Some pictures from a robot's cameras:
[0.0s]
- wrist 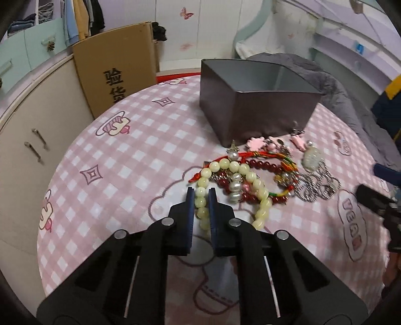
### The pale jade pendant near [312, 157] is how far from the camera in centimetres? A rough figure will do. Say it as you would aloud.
Sixteen centimetres.

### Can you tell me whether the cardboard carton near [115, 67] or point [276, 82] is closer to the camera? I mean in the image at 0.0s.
Point [276, 82].

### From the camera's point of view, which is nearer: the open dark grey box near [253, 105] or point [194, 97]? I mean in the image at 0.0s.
The open dark grey box near [253, 105].

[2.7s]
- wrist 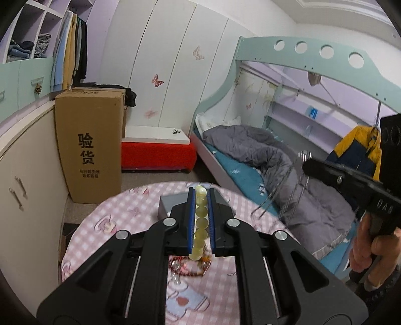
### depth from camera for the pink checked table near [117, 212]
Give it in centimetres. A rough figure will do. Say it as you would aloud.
Twenty-nine centimetres.

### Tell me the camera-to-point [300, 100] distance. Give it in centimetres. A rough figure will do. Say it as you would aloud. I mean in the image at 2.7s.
One hundred sixty-seven centimetres.

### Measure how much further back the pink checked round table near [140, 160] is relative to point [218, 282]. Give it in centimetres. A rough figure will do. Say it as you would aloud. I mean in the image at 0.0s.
Seven centimetres.

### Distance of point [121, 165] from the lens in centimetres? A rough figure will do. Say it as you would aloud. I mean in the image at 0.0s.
Fourteen centimetres.

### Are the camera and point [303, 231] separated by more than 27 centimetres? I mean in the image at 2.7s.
Yep.

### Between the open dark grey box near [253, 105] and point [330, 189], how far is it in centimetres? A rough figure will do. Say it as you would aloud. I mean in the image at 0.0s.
Fourteen centimetres.

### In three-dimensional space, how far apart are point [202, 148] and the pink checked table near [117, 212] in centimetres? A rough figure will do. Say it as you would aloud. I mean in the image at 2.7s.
One hundred twenty-six centimetres.

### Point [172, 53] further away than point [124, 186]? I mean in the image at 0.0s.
Yep.

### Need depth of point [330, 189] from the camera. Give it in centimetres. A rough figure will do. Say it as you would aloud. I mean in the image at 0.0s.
Thirteen centimetres.

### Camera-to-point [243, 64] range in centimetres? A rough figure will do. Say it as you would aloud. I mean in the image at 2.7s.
One hundred fifty-four centimetres.

